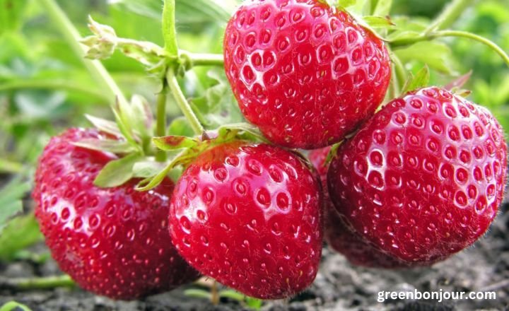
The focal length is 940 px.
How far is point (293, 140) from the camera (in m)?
0.191
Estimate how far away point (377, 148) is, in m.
0.189
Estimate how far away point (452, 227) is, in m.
0.186
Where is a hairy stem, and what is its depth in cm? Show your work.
Pixel: (161, 120)
Opposite edges: (160, 161), (162, 81)
Apparent size = sqrt((162 - 160)^2 + (161 - 81)^2) = 80 px
Real size ≈ 1.8 cm
Distance = focal length * real size / apparent size = 940 * 1.8 / 80 = 21.1 cm
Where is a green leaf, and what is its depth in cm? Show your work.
Pixel: (106, 145)
Opposite edges: (72, 143), (136, 149)
Apparent size = sqrt((136 - 72)^2 + (149 - 143)^2) = 64 px
Real size ≈ 1.4 cm
Distance = focal length * real size / apparent size = 940 * 1.4 / 64 = 20.6 cm
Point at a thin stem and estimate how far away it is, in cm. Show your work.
Pixel: (452, 34)
Opposite edges: (392, 42), (503, 50)
Apparent size = sqrt((503 - 392)^2 + (50 - 42)^2) = 111 px
Real size ≈ 2.4 cm
Distance = focal length * real size / apparent size = 940 * 2.4 / 111 = 20.3 cm
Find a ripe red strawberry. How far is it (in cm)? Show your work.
Pixel: (421, 177)
Opposite edges: (352, 227), (496, 121)
Apparent size = sqrt((496 - 352)^2 + (227 - 121)^2) = 179 px
Real size ≈ 3.6 cm
Distance = focal length * real size / apparent size = 940 * 3.6 / 179 = 18.9 cm
